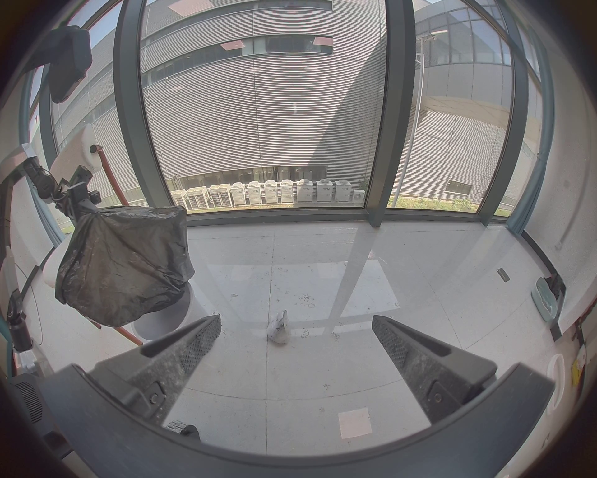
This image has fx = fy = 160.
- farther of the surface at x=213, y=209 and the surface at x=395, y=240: The surface at x=213, y=209
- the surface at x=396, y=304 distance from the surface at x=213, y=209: 124.9 centimetres
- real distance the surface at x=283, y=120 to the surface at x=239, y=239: 72.7 centimetres
